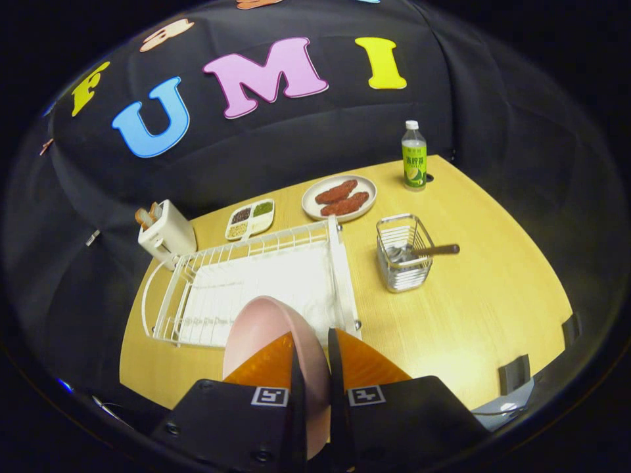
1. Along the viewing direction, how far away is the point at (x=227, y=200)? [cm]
approx. 75.7 centimetres
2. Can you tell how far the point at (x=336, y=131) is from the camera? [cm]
approx. 64.5 centimetres
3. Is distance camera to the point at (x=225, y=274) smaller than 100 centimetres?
yep
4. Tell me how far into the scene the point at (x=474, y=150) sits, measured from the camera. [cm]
approx. 66.6 centimetres
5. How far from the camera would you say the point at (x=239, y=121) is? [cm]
approx. 56.0 centimetres
